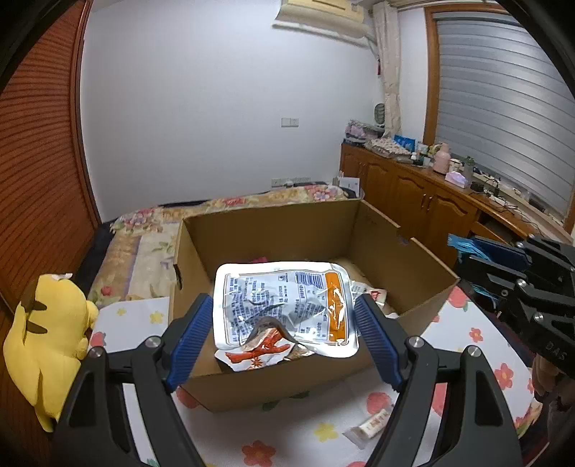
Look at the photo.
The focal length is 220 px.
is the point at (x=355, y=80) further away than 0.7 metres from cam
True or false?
true

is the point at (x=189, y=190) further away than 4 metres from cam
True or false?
false

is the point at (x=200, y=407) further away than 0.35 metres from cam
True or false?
false

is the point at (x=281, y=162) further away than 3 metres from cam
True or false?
false

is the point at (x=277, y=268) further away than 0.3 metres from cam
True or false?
false

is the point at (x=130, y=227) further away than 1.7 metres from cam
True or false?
false

